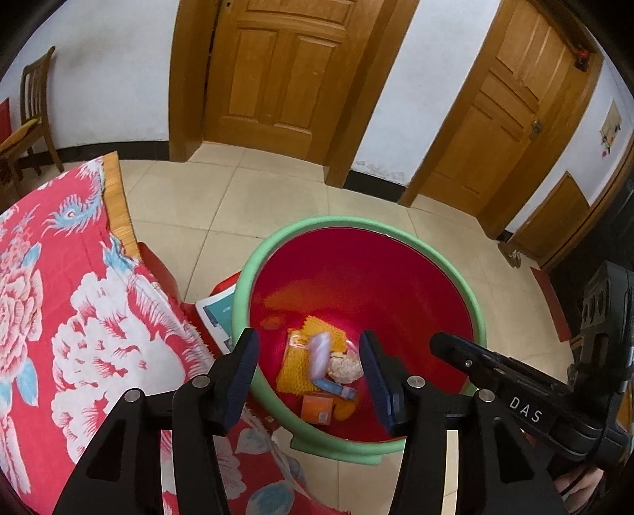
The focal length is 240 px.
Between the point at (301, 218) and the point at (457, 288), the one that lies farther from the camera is the point at (301, 218).
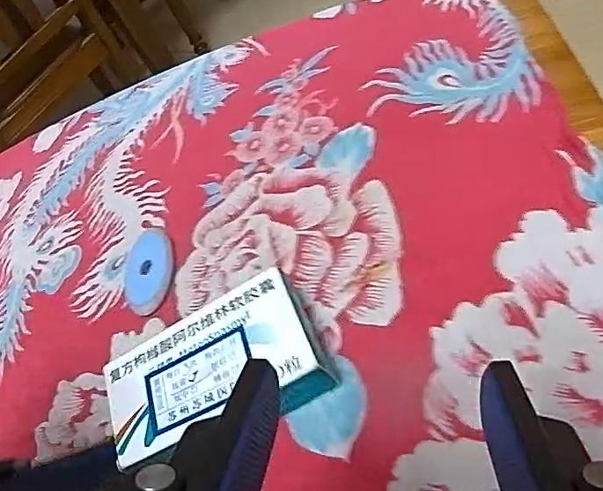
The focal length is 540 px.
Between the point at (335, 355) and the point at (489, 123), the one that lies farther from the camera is the point at (489, 123).
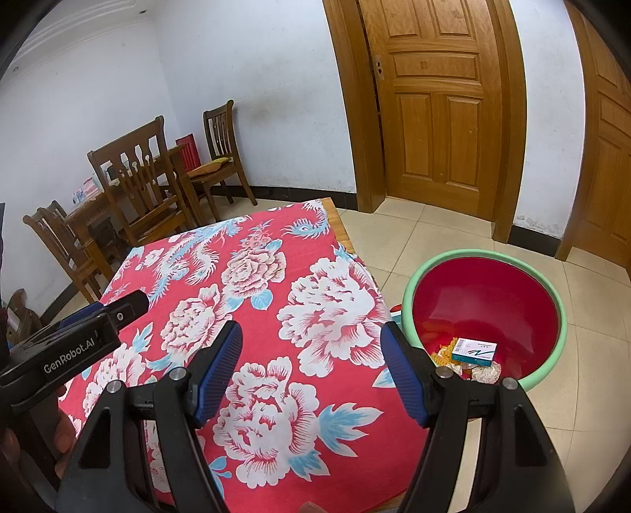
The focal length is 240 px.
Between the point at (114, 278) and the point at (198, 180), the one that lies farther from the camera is the point at (198, 180).
